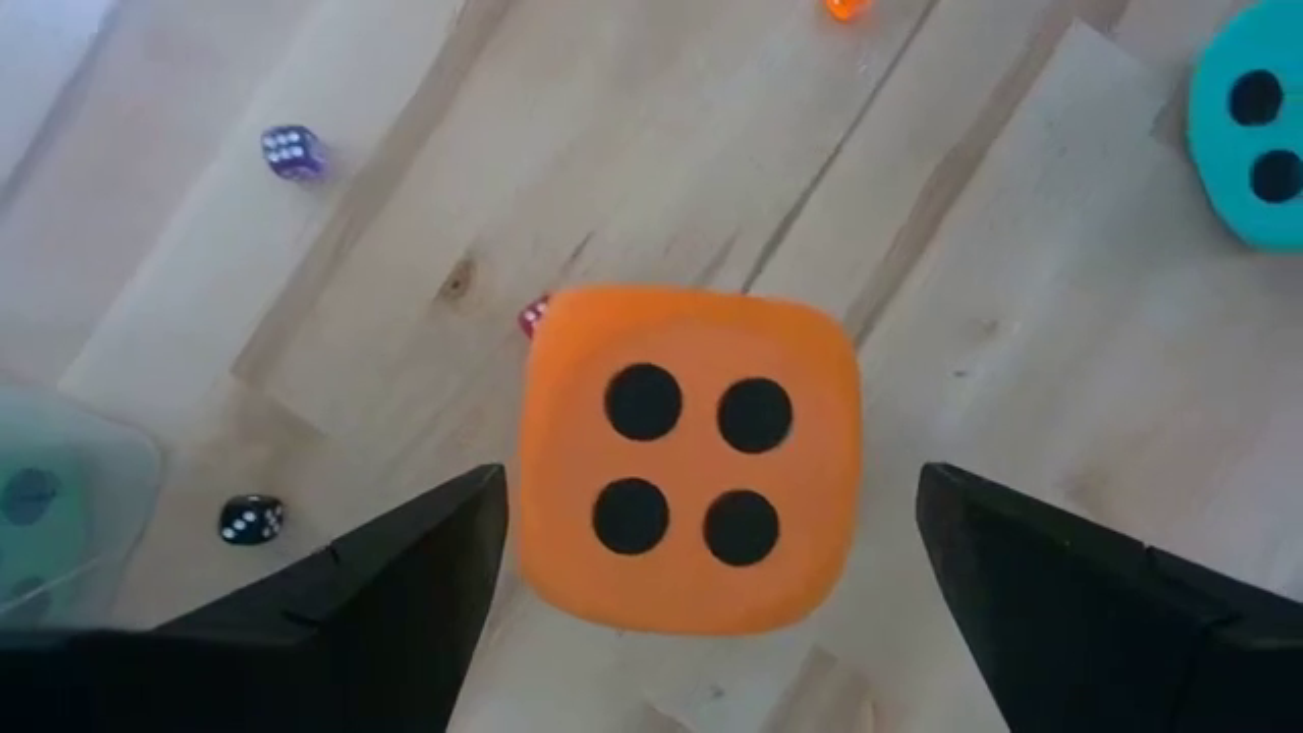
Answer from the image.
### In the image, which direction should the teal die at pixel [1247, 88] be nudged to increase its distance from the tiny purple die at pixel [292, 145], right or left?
right

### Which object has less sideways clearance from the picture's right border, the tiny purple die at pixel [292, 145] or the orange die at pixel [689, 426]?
the orange die

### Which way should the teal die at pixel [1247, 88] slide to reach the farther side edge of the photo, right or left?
left

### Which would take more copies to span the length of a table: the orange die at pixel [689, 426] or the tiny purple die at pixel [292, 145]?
the tiny purple die

